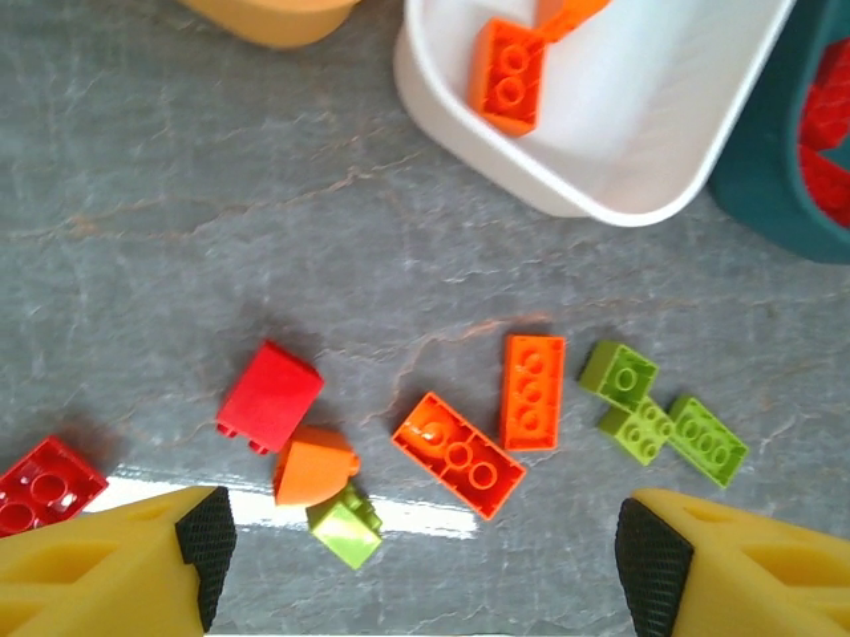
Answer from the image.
<question>Distance, the orange lego at (434, 434) to the white container at (647, 86)? Use a full sentence.</question>
<answer>Measured point to point, the orange lego at (434, 434) and the white container at (647, 86) are 9.3 inches apart.</answer>
<question>The orange lego at (434, 434) width? Use a full sentence.</question>
<answer>The width of the orange lego at (434, 434) is 1.2 inches.</answer>
<question>how long is the orange lego at (434, 434) actually, not in the image
Use a full sentence.</question>
<answer>In real life, the orange lego at (434, 434) is about 2.5 inches long.</answer>
